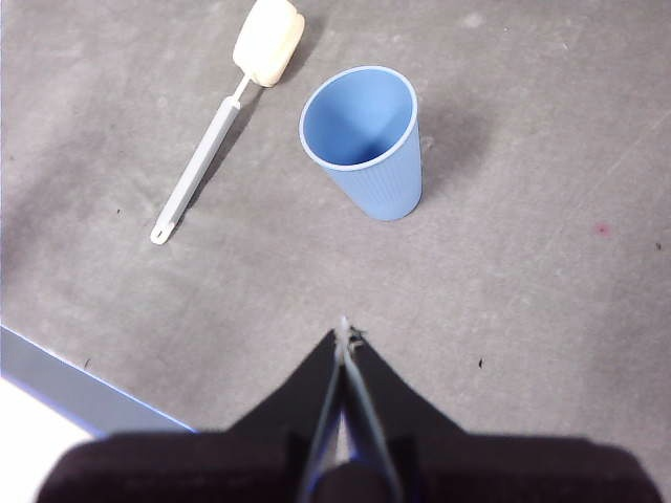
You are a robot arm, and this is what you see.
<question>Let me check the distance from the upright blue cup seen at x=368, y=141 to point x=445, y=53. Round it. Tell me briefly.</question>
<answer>Straight line: 14 centimeters.</answer>
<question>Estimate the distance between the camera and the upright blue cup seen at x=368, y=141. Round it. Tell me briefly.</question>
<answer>39 centimeters.</answer>
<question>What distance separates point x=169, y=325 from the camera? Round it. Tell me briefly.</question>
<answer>About 43 centimeters from the camera.</answer>
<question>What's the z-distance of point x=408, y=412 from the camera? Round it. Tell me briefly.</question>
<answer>Roughly 9 centimeters.</answer>
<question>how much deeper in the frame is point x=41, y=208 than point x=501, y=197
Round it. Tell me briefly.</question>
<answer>Point x=41, y=208 sits 15 centimeters further back.</answer>
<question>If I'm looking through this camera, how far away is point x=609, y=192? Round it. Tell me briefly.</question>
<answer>Estimated at 36 centimeters.</answer>
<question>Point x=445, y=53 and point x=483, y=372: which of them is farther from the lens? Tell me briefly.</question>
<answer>Point x=445, y=53 lies farther out.</answer>
